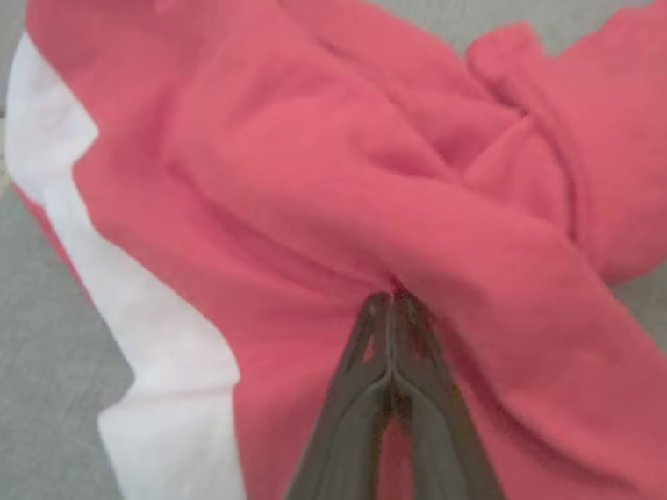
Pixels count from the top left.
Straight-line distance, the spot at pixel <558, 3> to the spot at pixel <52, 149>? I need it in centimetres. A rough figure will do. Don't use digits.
Twenty centimetres
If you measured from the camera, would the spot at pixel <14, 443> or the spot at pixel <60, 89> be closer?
The spot at pixel <14, 443>
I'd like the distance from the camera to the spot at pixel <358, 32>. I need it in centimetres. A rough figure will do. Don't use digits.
Sixteen centimetres
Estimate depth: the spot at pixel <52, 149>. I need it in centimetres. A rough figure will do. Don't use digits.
Sixteen centimetres
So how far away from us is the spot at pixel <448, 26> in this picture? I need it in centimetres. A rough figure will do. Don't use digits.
Seventeen centimetres
